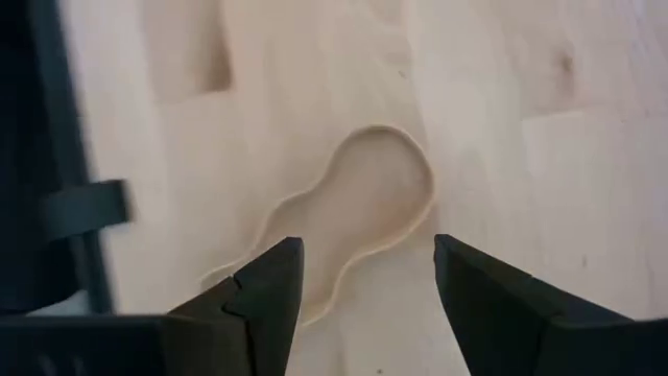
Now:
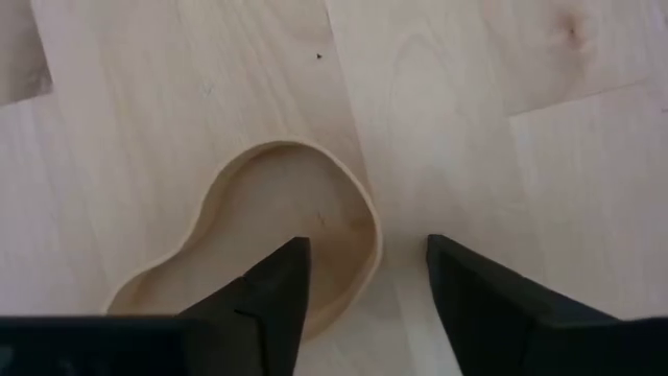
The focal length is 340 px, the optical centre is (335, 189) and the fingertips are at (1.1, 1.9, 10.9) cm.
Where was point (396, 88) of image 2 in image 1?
[450, 97]
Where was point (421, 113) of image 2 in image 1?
[465, 114]
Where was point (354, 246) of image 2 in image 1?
[415, 193]
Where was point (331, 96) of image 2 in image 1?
[408, 101]
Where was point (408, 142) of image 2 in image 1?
[456, 132]
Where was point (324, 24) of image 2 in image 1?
[405, 51]
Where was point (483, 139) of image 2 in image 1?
[504, 134]
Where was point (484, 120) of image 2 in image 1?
[505, 122]
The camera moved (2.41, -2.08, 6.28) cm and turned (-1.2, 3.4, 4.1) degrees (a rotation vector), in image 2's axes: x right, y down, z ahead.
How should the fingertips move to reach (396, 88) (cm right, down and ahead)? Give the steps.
Match in image 1: (450, 97)
Lens distortion: small
Without the rotation = (450, 97) rotated by (1.2, -3.4, -4.1) degrees = (422, 84)
Shift in x = 422 - 396 = 26 px
Pixels from centre = 422 - 335 = 87 px
Depth = (focal length · move right - pixels from centre · move ahead) / shift = (340 · 2.41 - 87 · 6.28) / 26 = (819.4 - 546.36) / 26 = 273.04 / 26 = 10.5 cm
Right of the camera = (x - centre x) · depth / focal length = (396 - 335) · 10.5 / 340 = 1.9 cm
Down from the camera = (y - centre y) · depth / focal length = (88 - 189) · 10.5 / 340 = -3.1 cm
Offset = (right, down, depth) - fingertips = (1.9, -3.1, 10.5) - (1.1, 1.9, 10.9) = (0.8, -5.0, -0.4) cm
Is that point where the fingertips would close? no
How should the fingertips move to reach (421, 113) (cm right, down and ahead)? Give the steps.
Match in image 1: (465, 114)
Lens distortion: small
Without the rotation = (465, 114) rotated by (1.2, -3.4, -4.1) degrees = (437, 100)
Shift in x = 437 - 421 = 16 px
Pixels from centre = 437 - 335 = 102 px
Depth = (focal length · move right - pixels from centre · move ahead) / shift = (340 · 2.41 - 102 · 6.28) / 16 = (819.4 - 640.56) / 16 = 178.84 / 16 = 11.2 cm
Right of the camera = (x - centre x) · depth / focal length = (421 - 335) · 11.2 / 340 = 2.8 cm
Down from the camera = (y - centre y) · depth / focal length = (113 - 189) · 11.2 / 340 = -2.5 cm
Offset = (right, down, depth) - fingertips = (2.8, -2.5, 11.2) - (1.1, 1.9, 10.9) = (1.7, -4.4, 0.3) cm
Is that point where the fingertips would close? no
